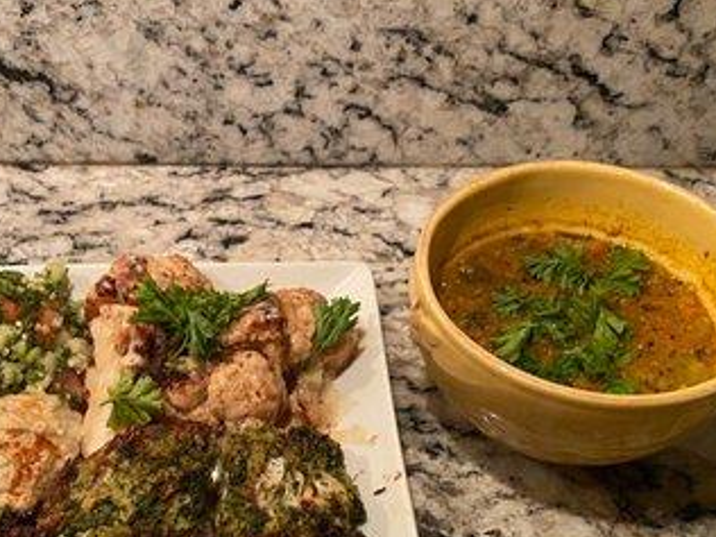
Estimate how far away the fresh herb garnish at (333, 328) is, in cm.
43.1
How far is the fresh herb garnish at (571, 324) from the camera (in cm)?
39.0
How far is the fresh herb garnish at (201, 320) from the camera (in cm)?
42.3
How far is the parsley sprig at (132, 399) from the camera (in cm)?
39.9
